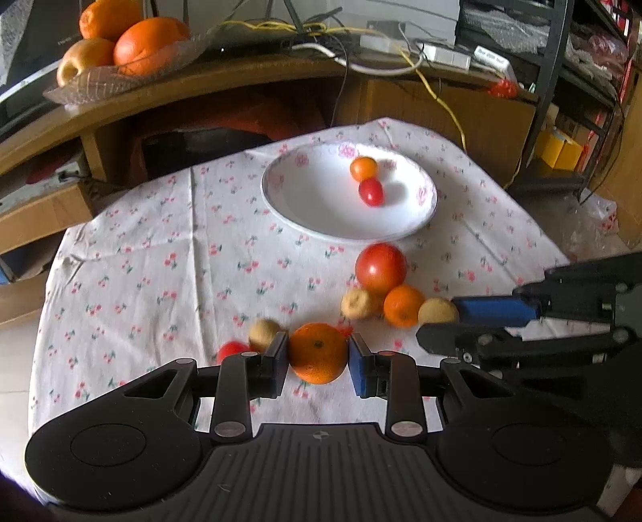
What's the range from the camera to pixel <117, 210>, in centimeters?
31.5 cm

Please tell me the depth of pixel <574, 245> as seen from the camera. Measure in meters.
0.646 m

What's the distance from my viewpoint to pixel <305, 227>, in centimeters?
25.4 cm

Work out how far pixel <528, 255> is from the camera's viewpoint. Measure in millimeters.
283 mm

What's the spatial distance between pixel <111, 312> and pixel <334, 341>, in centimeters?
20.7 cm

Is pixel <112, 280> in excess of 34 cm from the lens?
no

